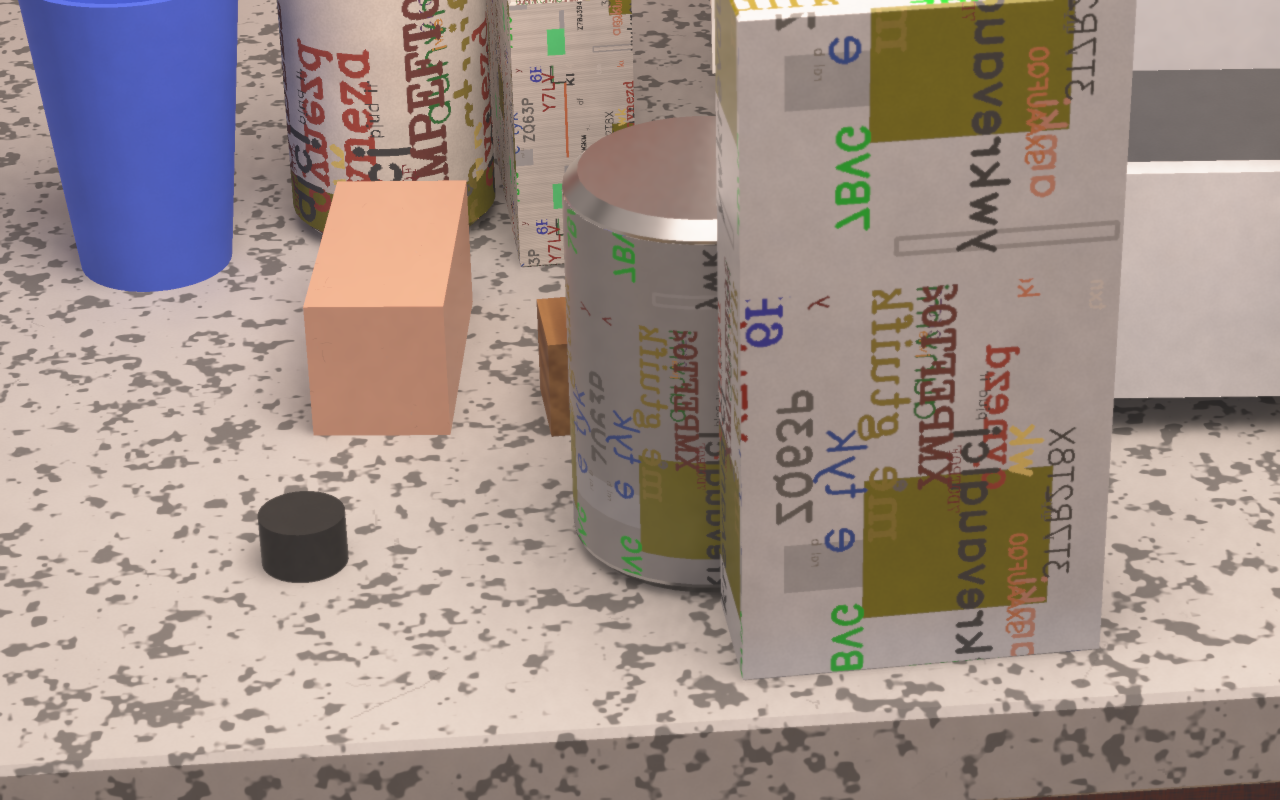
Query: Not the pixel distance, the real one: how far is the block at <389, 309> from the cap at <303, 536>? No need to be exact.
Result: 88 millimeters
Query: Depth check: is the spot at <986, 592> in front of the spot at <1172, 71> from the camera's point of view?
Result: yes
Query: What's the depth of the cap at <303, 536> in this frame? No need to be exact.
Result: 839 millimeters
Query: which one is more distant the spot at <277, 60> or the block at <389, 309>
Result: the spot at <277, 60>
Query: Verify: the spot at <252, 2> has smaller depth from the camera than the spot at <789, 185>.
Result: no
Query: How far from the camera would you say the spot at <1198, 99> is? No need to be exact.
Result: 1083 millimeters
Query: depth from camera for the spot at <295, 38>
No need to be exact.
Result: 1001 millimeters
